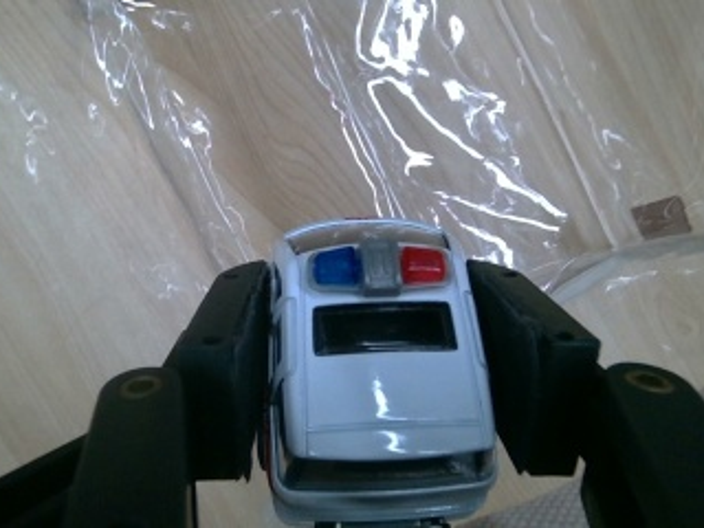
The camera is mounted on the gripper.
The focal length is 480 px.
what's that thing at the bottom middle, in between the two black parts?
it's a white toy police car.
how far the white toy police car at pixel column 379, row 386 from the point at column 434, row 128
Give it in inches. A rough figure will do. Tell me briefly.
About 8 inches.
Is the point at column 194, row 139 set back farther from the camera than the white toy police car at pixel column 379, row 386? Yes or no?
Yes
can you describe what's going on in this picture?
a black gripper is holding a white toy police car with a blue and red light bar between its two jaws. below it is a light wood-look surface with shiny, wrinkled clear plastic on it. there's also a small brown square over on the right.
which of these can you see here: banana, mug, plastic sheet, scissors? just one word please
plastic
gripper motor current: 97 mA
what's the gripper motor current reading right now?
97 mA
